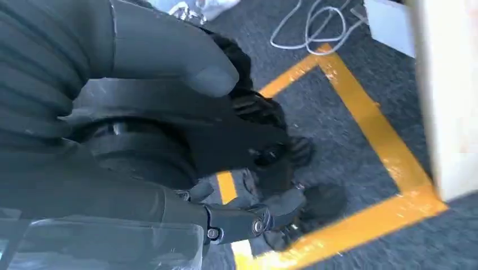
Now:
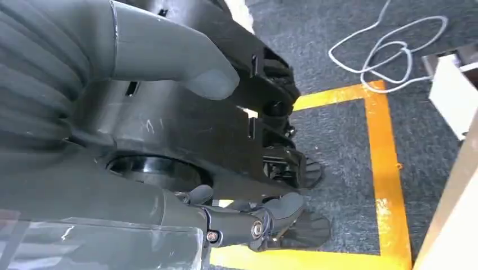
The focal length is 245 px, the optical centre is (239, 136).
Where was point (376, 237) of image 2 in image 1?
[389, 178]
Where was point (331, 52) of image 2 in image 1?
[272, 41]
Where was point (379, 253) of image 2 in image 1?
[399, 192]
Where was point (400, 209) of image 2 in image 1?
[397, 141]
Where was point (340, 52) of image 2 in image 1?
[280, 38]
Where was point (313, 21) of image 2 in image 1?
[246, 24]
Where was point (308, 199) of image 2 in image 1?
[309, 175]
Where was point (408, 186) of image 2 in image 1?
[394, 118]
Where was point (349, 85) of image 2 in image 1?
[300, 60]
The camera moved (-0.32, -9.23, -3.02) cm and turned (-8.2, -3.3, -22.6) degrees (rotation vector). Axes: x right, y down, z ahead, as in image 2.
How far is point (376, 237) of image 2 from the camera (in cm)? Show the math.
Same point in image 1: (389, 178)
Lens distortion: small
Without the rotation = (389, 178) rotated by (8.2, 3.3, 22.6) degrees = (382, 201)
Shift in y = 201 - 237 = -36 px
Pixels from centre = 201 - 136 = 65 px
Depth = (focal length · move down - pixels from centre · move ahead) / shift = (245 · (-9.23) - 65 · (-3.02)) / (-36) = (-2261.35 - (-196.3)) / (-36) = -2065.05 / (-36) = 57.4 cm
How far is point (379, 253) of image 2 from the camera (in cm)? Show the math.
Same point in image 1: (399, 192)
Lens distortion: small
Without the rotation = (399, 192) rotated by (8.2, 3.3, 22.6) degrees = (385, 217)
Shift in y = 217 - 253 = -36 px
Pixels from centre = 217 - 136 = 81 px
Depth = (focal length · move down - pixels from centre · move ahead) / shift = (245 · (-9.23) - 81 · (-3.02)) / (-36) = (-2261.35 - (-244.62)) / (-36) = -2016.73 / (-36) = 56.0 cm
